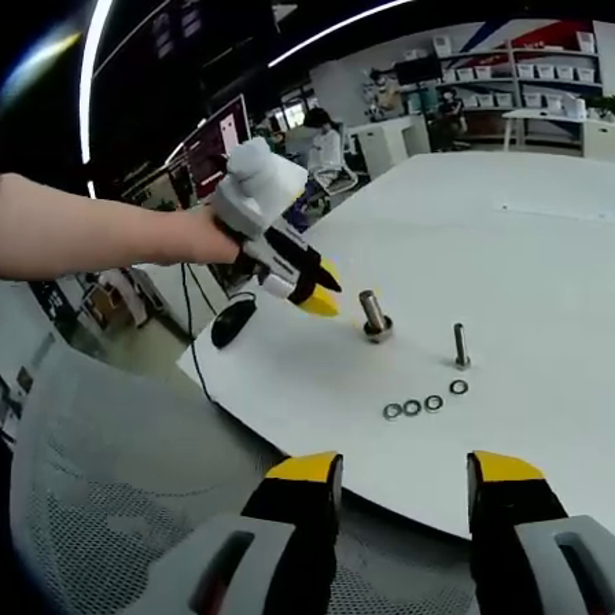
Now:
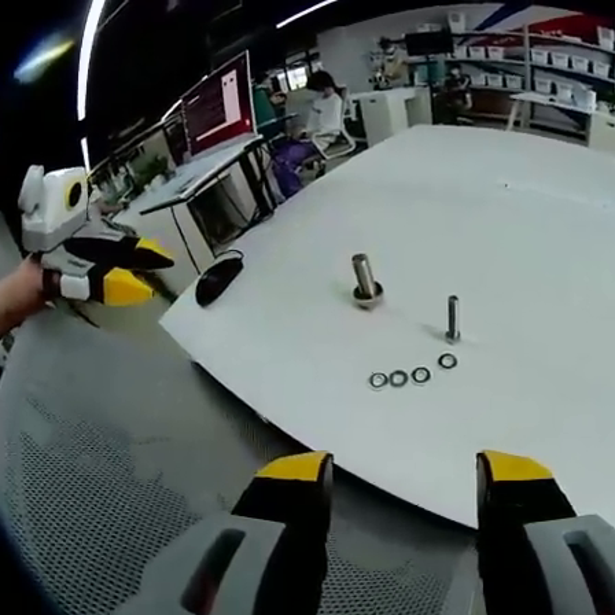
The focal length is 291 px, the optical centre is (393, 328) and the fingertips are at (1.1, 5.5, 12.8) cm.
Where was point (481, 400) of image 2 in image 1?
[493, 421]
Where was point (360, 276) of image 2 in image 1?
[368, 311]
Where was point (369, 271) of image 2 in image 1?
[377, 306]
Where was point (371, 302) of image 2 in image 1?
[381, 336]
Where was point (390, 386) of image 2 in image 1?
[404, 416]
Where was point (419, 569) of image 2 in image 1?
[439, 589]
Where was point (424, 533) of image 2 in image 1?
[443, 555]
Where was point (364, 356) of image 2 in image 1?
[377, 388]
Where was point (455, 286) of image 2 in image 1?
[461, 312]
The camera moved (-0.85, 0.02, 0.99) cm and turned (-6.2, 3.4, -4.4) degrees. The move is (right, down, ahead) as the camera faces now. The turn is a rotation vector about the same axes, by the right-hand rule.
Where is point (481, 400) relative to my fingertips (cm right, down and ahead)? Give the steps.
Match in image 1: (493, 421)
Lens distortion: too large to triangulate
Estimated depth ≈ 26.0 cm
Right of the camera ≈ 8.3 cm
Down from the camera ≈ 6.8 cm
From the fingertips = (right, down, depth) − fingertips = (8.3, 6.8, 26.0) − (1.1, 5.5, 12.8) = (7.2, 1.3, 13.2) cm
Is that point where the fingertips would close? no
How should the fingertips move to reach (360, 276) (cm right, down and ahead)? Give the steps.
Match in image 1: (368, 311)
Lens distortion: small
With the camera's turn undone = (368, 311) rotated by (6.2, -3.4, 4.4) degrees = (353, 276)
Parallax in x = 353 − 360 = -7 px, too small to triangulate
Estimated depth ≈ 32.7 cm
Right of the camera = (x − centre x) × depth / focal length = (360 − 393) × 32.7 / 291 = -3.7 cm
Down from the camera = (y − centre y) × depth / focal length = (276 − 328) × 32.7 / 291 = -5.8 cm
From the fingertips = (right, down, depth) − fingertips = (-3.7, -5.8, 32.7) − (1.1, 5.5, 12.8) = (-4.8, -11.3, 19.9) cm
Is that point where the fingertips would close? no
